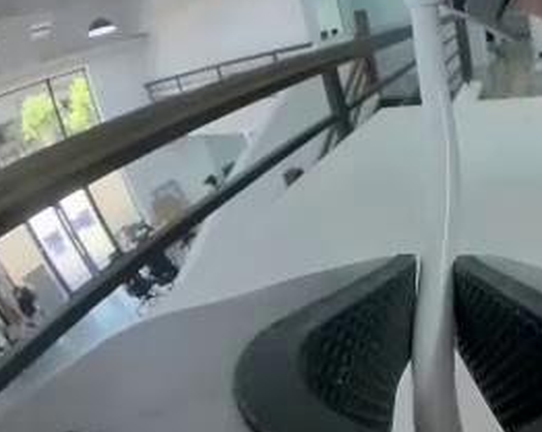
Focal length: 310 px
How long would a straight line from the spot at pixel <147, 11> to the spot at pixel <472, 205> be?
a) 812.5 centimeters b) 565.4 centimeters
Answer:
a) 812.5 centimeters
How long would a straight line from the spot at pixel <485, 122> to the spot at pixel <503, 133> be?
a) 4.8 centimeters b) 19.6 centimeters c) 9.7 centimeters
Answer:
c) 9.7 centimeters
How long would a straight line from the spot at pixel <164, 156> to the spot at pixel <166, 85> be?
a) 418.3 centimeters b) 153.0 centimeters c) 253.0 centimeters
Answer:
c) 253.0 centimeters
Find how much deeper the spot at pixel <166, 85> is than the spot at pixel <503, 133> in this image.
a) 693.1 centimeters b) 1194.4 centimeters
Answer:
a) 693.1 centimeters
